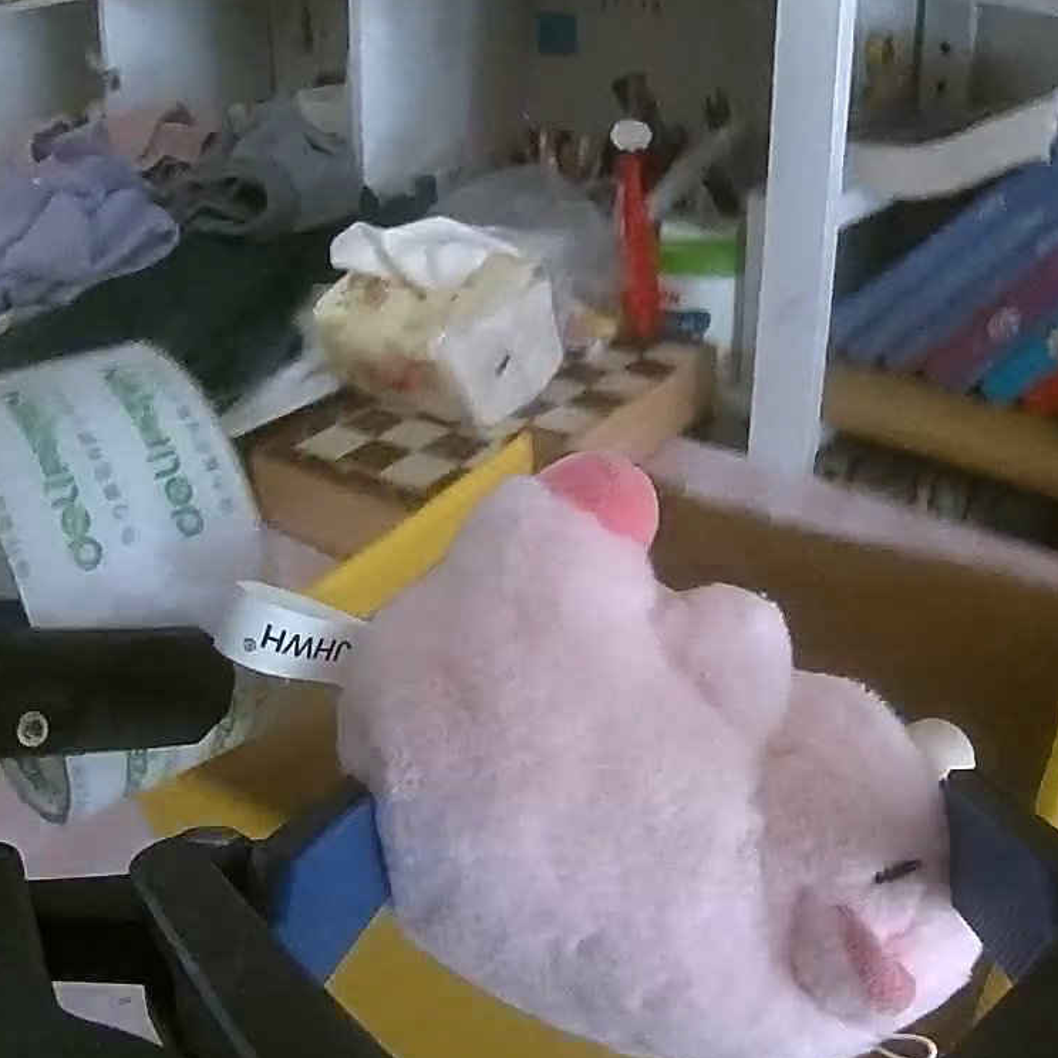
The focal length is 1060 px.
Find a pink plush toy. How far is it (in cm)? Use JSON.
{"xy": [671, 841], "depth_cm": 11.8}
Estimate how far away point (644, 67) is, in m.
0.90
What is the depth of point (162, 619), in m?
0.15
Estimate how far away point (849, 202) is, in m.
0.62
